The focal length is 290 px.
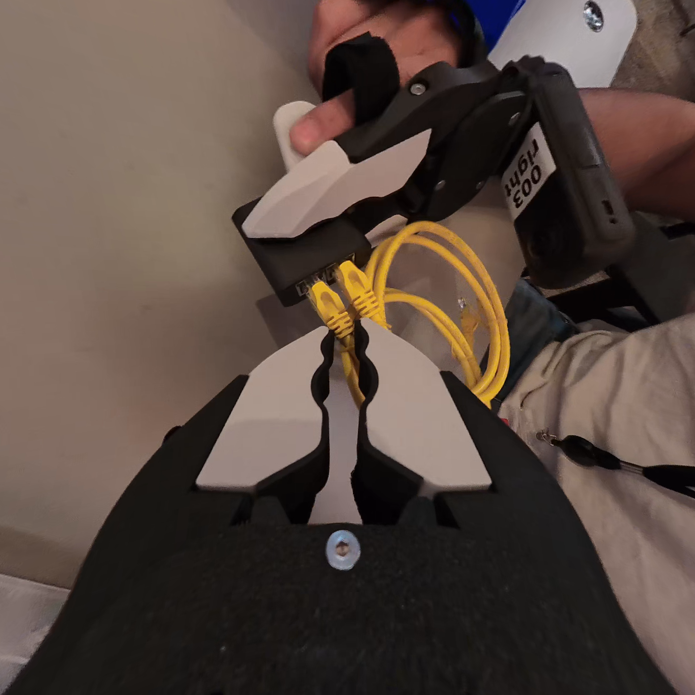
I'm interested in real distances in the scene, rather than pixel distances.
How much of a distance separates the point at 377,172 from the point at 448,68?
1.79 inches

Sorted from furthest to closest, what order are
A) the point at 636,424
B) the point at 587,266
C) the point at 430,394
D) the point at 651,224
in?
1. the point at 651,224
2. the point at 636,424
3. the point at 587,266
4. the point at 430,394

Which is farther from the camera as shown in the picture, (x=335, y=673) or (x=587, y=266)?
(x=587, y=266)

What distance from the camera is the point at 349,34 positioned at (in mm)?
144

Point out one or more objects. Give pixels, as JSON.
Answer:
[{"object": "yellow cords", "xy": [470, 286]}, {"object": "cord", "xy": [351, 372]}]

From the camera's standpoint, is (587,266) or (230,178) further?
(230,178)

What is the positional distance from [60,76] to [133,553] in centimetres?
28.6

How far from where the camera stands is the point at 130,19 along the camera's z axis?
19.7 cm

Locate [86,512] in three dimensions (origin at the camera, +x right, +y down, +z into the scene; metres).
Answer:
(-0.172, 0.109, 0.192)

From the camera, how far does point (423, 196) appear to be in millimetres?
170

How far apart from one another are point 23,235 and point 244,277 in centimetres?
13.0

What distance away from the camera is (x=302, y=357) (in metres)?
0.10

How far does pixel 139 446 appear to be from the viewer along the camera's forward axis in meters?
0.20

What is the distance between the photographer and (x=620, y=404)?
298mm

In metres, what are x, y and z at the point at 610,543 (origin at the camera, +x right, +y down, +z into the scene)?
(0.251, 0.188, 0.279)

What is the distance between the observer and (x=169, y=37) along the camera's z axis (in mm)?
205

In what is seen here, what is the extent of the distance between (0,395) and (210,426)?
0.664 ft

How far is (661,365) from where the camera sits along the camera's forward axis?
0.28 m
